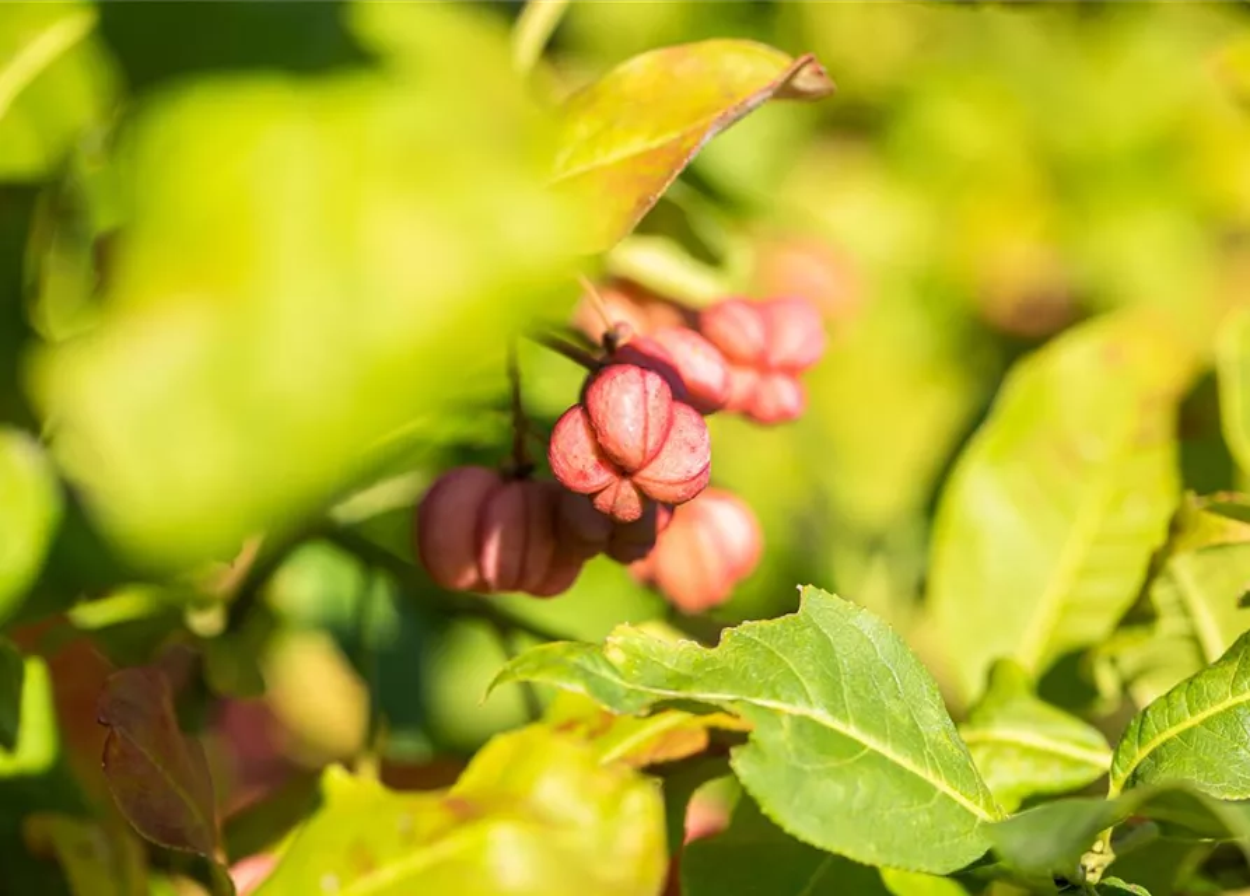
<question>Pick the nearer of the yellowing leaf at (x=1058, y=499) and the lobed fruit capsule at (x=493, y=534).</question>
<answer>the lobed fruit capsule</answer>
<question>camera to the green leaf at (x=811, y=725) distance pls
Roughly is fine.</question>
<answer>roughly 17cm</answer>
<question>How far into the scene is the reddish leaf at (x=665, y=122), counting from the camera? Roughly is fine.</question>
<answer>roughly 18cm</answer>
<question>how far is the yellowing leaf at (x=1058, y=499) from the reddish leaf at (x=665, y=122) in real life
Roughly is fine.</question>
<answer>roughly 7cm</answer>
